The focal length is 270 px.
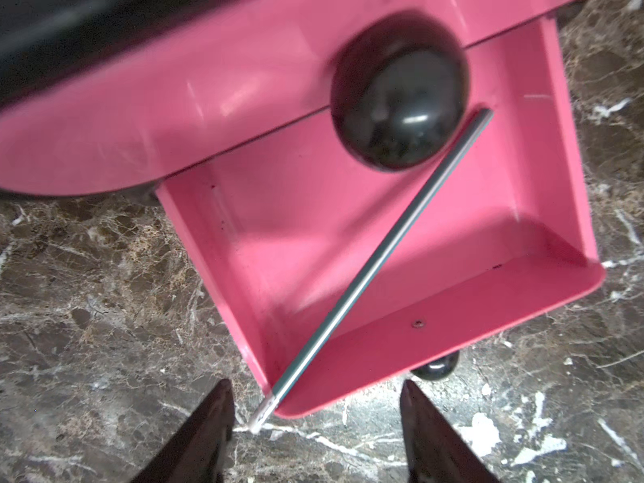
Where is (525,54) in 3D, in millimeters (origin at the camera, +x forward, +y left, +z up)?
(125, -92, 79)

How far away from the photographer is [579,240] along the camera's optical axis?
0.442 feet

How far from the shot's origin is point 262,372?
0.133 meters

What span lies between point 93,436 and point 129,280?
0.458ft

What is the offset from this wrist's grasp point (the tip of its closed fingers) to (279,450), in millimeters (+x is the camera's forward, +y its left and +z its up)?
(143, 36, -123)

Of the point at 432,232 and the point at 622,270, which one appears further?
the point at 622,270

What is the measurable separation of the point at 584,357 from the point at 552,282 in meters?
0.157

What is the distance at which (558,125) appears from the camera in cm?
12.4

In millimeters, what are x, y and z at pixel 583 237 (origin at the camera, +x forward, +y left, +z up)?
(133, -126, 2)

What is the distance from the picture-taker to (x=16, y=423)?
234 mm

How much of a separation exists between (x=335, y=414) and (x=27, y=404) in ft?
0.891

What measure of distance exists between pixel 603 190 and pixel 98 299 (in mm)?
421

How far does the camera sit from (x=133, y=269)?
0.221 metres

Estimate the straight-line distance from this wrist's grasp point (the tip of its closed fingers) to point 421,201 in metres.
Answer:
0.095

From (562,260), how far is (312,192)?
0.140 m

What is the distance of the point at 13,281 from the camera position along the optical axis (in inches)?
8.70

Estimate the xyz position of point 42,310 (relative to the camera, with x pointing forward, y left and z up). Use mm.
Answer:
(224, 239, -55)

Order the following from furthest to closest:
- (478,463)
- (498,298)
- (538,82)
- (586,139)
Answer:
(586,139), (498,298), (538,82), (478,463)

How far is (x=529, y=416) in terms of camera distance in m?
0.238

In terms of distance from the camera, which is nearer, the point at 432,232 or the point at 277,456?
the point at 432,232

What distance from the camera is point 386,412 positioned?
236 millimetres

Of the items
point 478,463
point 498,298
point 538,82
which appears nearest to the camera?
point 478,463

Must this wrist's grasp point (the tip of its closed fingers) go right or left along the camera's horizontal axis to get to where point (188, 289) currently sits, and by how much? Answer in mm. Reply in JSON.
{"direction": "left", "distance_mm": 110}

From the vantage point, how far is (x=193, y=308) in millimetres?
226

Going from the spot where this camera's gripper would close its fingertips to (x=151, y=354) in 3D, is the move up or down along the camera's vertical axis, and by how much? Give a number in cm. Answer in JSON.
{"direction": "down", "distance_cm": 4.0}

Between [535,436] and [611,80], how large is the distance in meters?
0.278

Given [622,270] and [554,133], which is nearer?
[554,133]
